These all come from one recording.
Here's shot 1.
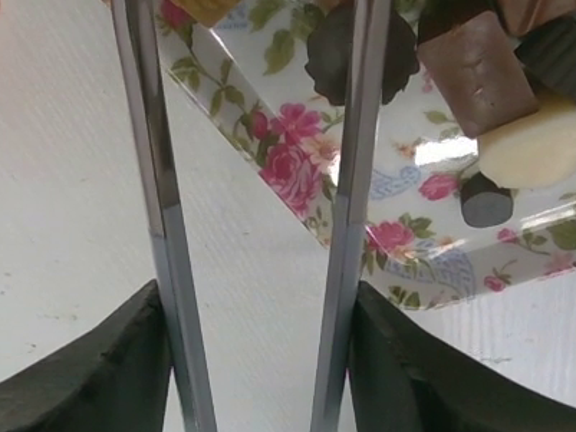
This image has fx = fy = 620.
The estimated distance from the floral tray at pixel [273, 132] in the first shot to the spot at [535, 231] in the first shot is 11 cm.
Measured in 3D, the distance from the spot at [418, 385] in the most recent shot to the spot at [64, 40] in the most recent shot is 15 cm.
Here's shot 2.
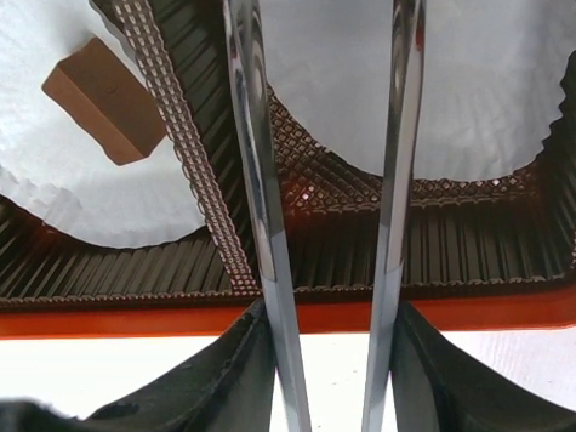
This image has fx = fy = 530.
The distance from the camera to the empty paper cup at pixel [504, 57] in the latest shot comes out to 15 cm.
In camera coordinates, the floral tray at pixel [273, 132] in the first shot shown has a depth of 20 cm.
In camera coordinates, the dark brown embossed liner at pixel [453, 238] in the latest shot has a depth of 17 cm.
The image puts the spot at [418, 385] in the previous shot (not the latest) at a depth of 8 cm.
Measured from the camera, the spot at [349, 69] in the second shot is 16 cm away.
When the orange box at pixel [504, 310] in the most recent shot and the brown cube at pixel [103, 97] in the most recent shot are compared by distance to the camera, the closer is the orange box.
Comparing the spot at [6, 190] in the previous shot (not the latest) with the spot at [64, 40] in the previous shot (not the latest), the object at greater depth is the spot at [6, 190] in the previous shot (not the latest).
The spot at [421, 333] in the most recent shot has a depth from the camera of 11 cm.
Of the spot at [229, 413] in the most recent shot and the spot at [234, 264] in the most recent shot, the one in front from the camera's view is the spot at [229, 413] in the most recent shot.
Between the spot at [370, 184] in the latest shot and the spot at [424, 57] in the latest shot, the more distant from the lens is the spot at [370, 184] in the latest shot.
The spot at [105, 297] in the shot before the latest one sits 29 cm from the camera.
